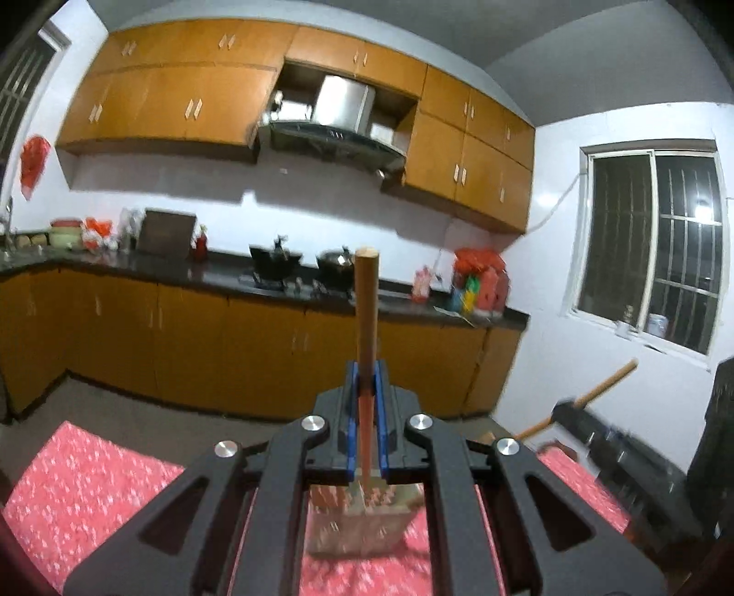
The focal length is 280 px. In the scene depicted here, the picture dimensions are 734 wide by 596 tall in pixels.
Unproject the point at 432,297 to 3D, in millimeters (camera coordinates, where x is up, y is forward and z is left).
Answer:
(12, 2168, -522)

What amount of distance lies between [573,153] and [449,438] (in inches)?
91.15

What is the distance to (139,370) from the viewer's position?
110.7 cm

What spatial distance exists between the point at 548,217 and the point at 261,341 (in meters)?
2.066

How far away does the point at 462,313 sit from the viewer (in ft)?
5.852

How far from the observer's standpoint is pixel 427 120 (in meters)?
1.499

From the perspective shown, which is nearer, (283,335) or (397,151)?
(283,335)

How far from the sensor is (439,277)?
2.161 m

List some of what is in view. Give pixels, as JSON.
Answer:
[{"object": "red flowered cloth", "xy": [83, 482]}]

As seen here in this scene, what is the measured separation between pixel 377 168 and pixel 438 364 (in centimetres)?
131.5

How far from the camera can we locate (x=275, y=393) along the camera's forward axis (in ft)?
4.493

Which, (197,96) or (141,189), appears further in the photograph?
(141,189)

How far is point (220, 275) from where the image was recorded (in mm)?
1352

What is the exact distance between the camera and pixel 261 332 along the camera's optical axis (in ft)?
4.204

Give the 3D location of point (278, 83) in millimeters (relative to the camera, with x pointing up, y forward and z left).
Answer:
(1353, 1319, 550)

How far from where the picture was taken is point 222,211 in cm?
159.3

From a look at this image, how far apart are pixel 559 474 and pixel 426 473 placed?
2.483ft
